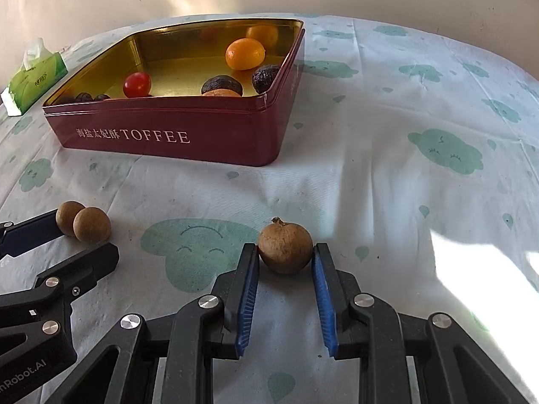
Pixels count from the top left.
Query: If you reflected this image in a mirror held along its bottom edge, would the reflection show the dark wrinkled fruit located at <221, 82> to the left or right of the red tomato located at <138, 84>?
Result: right
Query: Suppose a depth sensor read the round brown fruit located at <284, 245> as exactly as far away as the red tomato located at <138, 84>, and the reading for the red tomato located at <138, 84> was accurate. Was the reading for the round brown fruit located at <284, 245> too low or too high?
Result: too high
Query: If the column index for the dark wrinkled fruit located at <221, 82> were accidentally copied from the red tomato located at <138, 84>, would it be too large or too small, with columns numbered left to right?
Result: too small
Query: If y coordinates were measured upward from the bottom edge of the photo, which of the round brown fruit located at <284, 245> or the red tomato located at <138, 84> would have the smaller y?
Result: the round brown fruit
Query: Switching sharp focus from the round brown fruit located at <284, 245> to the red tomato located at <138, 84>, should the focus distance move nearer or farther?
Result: farther
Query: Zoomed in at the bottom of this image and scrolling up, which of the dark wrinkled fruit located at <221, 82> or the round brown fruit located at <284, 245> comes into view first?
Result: the round brown fruit
